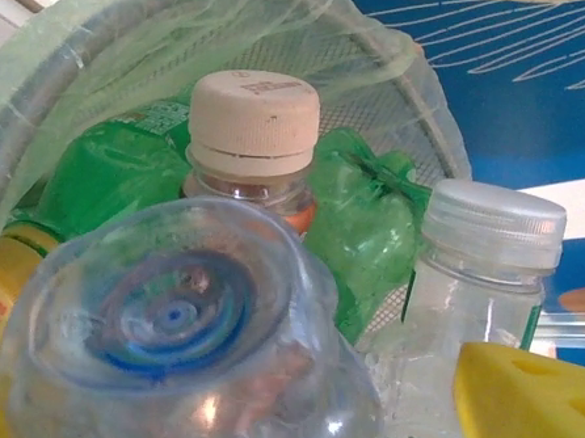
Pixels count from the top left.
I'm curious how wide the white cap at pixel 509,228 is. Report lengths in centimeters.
2.3 cm

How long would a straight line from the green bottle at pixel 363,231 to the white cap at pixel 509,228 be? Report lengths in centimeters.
4.8 cm

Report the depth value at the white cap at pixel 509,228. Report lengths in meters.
0.155 m

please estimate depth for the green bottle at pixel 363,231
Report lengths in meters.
0.185 m

